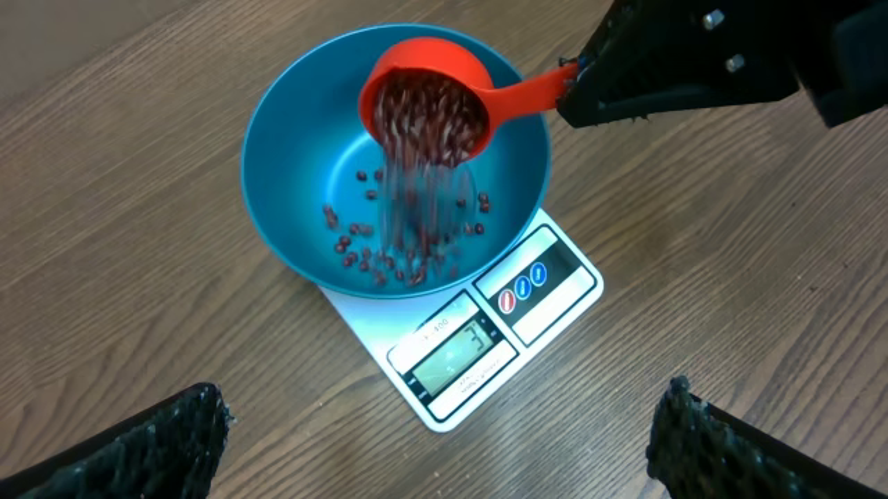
tool-frame up/down offset to the orange scoop at (x=430, y=54)	up: 6.3 cm
fingertip plane to the orange scoop at (x=430, y=54)	13.7 cm
measured fingertip distance to the scale at (x=451, y=340)	19.9 cm
